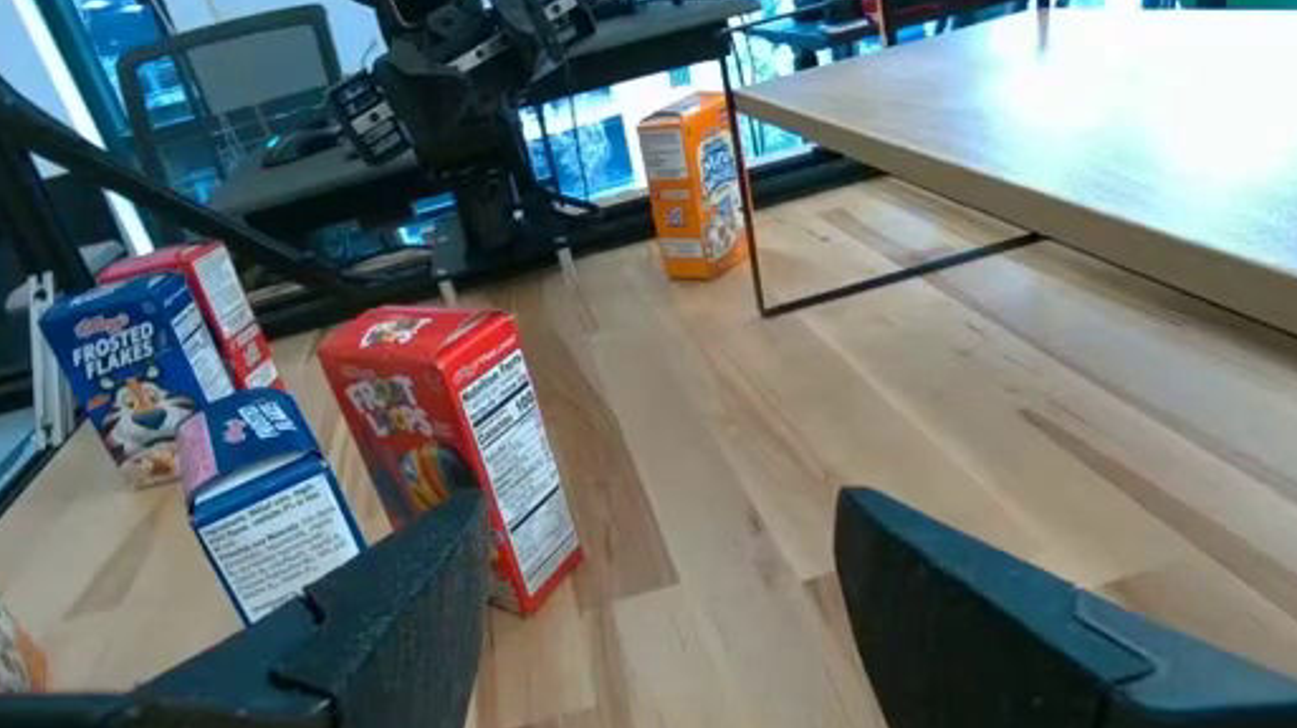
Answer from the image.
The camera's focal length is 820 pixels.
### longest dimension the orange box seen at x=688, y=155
130 mm

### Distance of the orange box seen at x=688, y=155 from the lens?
582 mm

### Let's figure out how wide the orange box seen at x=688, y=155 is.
69 mm

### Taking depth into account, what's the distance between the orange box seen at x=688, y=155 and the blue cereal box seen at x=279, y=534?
431 mm

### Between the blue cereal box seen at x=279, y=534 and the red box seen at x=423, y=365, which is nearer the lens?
the blue cereal box

